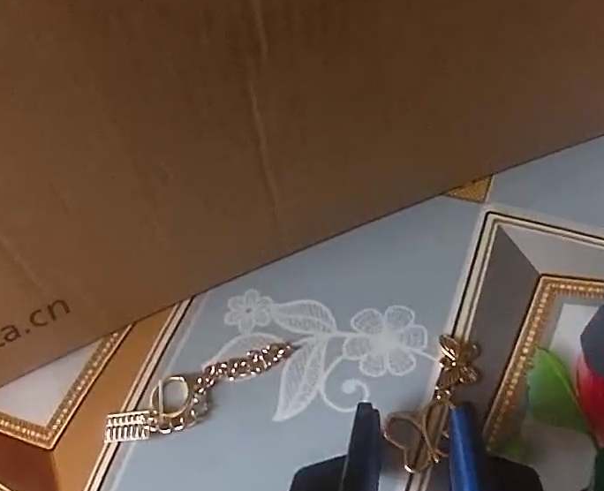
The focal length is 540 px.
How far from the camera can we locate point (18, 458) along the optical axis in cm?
13.3

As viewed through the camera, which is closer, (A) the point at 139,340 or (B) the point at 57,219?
(B) the point at 57,219

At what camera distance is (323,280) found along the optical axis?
15.5cm

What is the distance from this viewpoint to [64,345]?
148mm

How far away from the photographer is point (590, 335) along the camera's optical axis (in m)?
0.098

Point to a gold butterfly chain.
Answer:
(437, 411)

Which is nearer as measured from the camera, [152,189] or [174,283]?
[152,189]

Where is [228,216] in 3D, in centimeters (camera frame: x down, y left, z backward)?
(-0.7, 1.9, -13.9)

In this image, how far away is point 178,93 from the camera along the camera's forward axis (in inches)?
4.19

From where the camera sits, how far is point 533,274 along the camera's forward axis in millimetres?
145

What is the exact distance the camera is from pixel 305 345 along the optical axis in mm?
142

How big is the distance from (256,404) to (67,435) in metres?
0.056

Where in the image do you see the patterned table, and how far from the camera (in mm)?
[583, 194], 162 mm

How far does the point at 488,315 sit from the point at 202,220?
80 millimetres

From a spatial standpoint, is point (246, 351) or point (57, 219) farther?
point (246, 351)

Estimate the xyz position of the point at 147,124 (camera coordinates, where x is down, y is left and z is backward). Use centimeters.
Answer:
(-2.5, 3.3, -10.9)

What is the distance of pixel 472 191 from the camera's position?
16.8 cm

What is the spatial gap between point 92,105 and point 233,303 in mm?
73

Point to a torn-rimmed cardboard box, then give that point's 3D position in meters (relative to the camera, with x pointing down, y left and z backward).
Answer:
(194, 88), at (-0.032, 0.023, -0.107)

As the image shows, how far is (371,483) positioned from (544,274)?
3.35 inches
